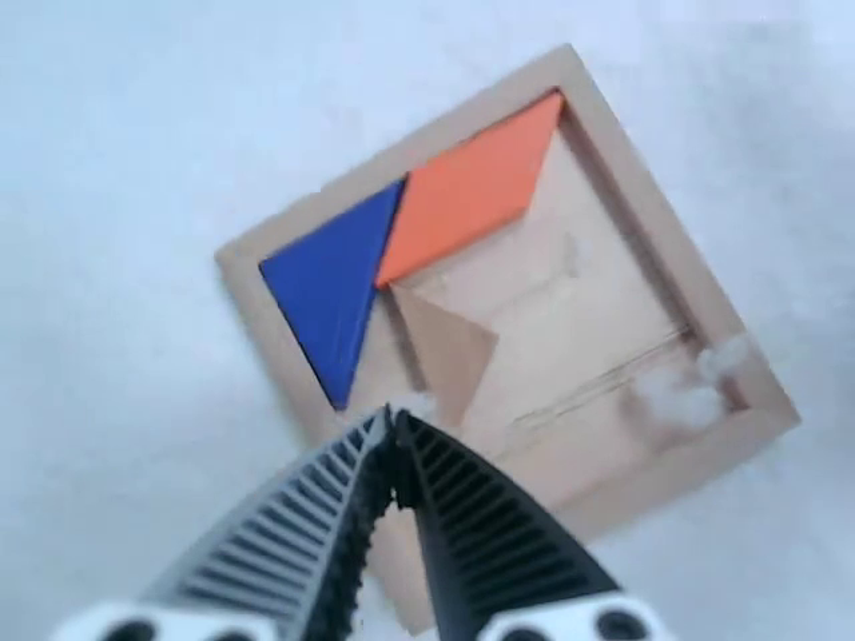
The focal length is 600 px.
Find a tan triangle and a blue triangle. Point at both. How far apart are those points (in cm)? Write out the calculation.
Tan triangle: at (452, 346), depth ≈ 17.6 cm
Blue triangle: at (318, 279), depth ≈ 17.7 cm
Offset across the image ≈ 4.4 cm
Depth offset = 17.7 − 17.6 = 0.1 cm
Straight-line distance = √(offset across the image² + depth offset²) = √(4.4² + 0.1²) = 4.4 cm
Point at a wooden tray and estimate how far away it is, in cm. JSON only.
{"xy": [595, 290], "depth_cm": 17.3}
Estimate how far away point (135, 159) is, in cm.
18.6
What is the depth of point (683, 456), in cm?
16.9
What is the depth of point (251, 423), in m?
0.18
